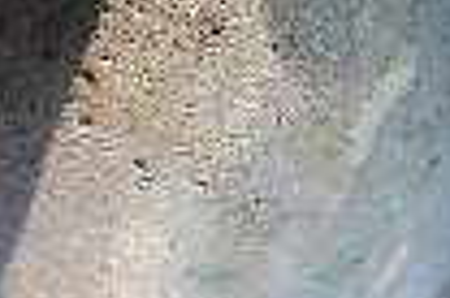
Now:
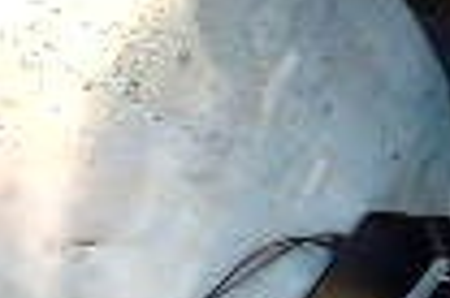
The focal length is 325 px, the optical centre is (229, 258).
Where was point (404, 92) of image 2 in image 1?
out of view
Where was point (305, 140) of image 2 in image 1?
[395, 213]
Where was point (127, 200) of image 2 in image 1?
out of view
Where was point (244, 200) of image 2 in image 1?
out of view
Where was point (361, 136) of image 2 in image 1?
out of view
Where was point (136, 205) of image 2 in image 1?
out of view
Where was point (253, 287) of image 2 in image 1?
out of view
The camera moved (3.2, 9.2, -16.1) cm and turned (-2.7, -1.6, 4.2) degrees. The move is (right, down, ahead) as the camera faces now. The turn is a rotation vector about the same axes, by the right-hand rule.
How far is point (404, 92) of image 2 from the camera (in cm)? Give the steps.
In image 1: out of view, so can't triangulate
Estimated depth ~ 40.4 cm
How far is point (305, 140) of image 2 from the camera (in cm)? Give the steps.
In image 1: (395, 213)
Lens distortion: too large to triangulate
Estimated depth ~ 37.9 cm
